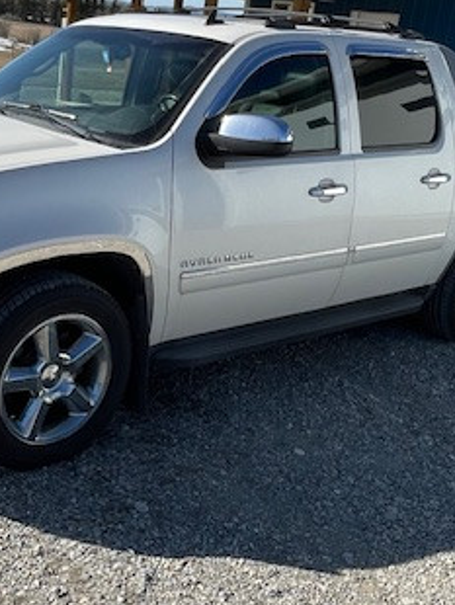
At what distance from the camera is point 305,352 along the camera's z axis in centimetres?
519

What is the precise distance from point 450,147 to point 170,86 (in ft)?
6.55

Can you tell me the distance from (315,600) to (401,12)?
11838mm

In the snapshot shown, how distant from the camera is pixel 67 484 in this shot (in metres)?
3.40

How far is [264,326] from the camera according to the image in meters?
4.25

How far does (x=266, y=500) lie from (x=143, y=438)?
0.67 m

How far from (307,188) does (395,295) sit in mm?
1312

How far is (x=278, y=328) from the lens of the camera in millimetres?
4293

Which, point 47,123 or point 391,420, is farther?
point 391,420

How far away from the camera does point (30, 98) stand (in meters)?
4.09

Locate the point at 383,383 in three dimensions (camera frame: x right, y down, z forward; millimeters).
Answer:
(896, 470, 4908)

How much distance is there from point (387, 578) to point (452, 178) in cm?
270

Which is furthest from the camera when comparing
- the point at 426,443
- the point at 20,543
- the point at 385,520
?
the point at 426,443

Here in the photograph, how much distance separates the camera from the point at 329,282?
4477 mm

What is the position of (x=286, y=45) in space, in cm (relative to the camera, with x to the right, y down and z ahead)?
(28, -127, 413)

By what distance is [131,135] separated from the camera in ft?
11.8

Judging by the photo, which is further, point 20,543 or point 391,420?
point 391,420

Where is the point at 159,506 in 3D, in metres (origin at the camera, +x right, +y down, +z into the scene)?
(-0.28, 0.84, 3.38)

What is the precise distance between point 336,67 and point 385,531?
2363mm

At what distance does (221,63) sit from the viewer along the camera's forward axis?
3873 millimetres

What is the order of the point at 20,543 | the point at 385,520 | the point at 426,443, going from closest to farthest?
the point at 20,543 < the point at 385,520 < the point at 426,443

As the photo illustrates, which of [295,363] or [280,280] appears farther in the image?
[295,363]

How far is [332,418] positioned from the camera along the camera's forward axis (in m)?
4.38
